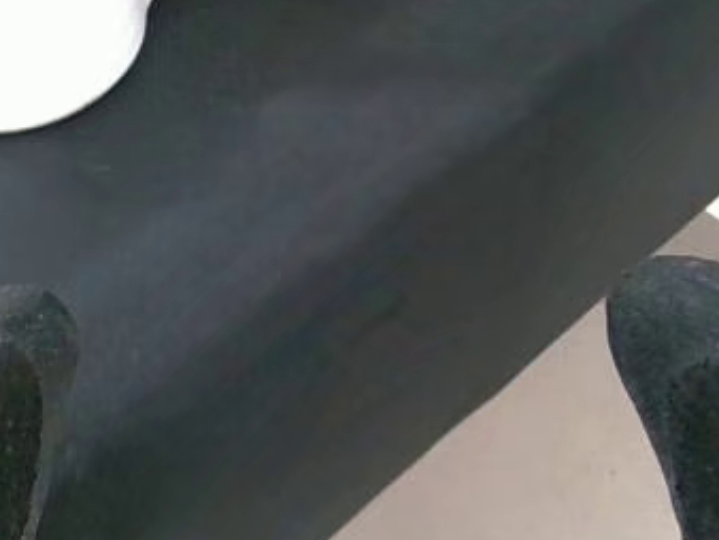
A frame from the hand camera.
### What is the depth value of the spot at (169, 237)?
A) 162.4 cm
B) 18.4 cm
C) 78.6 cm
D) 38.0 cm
B

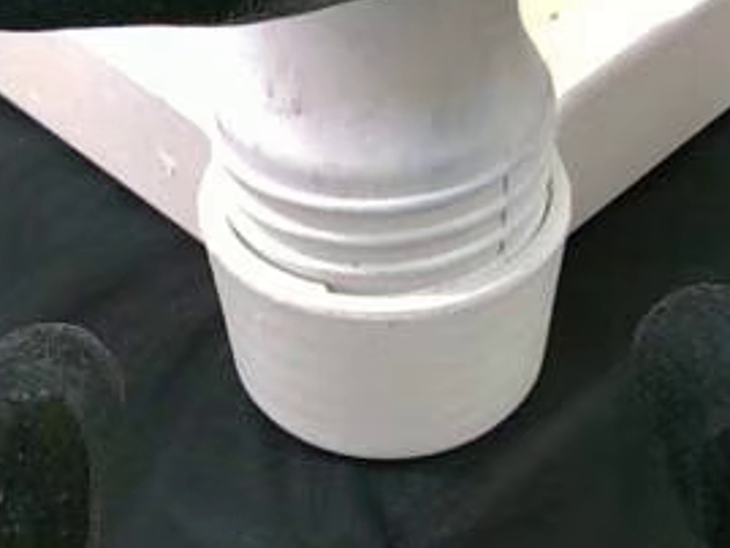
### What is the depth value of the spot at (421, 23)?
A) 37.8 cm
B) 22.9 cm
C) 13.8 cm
C

